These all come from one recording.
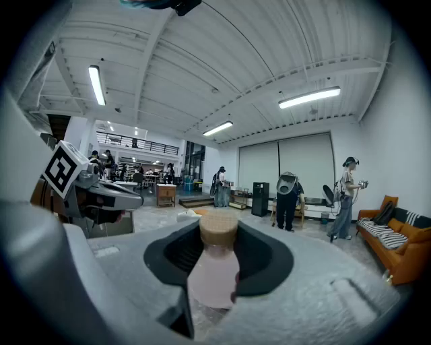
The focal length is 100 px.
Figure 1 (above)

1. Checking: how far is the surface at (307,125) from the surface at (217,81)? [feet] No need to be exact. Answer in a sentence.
The surface at (307,125) and the surface at (217,81) are 10 feet apart.
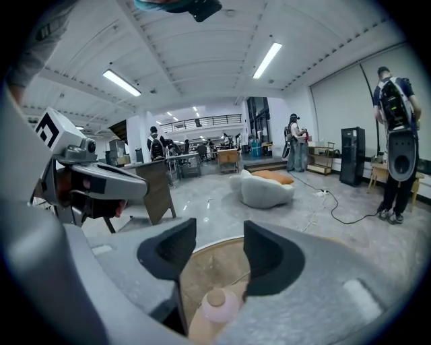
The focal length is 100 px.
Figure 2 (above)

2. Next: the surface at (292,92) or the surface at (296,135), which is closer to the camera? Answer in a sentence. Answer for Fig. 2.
Between the surface at (292,92) and the surface at (296,135), the lens is nearest to the surface at (296,135).
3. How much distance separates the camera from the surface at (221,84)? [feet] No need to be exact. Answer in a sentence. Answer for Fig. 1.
The surface at (221,84) lies at roughly 6 feet from the camera.
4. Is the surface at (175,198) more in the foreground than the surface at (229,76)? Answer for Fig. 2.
Yes.
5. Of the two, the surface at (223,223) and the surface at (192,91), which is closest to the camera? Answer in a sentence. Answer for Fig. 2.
Between the surface at (223,223) and the surface at (192,91), the lens is nearest to the surface at (223,223).
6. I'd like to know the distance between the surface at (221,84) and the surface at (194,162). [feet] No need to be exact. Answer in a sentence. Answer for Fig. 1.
In the real scene, the surface at (221,84) and the surface at (194,162) are separated by 16 feet, point to point.
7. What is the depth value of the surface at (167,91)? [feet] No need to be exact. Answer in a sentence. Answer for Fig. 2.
The image puts the surface at (167,91) at a depth of 8 feet.
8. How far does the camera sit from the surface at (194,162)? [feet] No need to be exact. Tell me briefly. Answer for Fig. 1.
The surface at (194,162) is at a depth of 20 feet.
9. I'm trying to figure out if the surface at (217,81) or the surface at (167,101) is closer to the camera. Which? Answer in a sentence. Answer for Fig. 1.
Of the surface at (217,81) and the surface at (167,101), nearest the camera position is the surface at (217,81).
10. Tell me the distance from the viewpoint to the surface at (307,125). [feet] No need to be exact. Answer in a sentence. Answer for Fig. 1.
In camera coordinates, the surface at (307,125) has a depth of 8 feet.
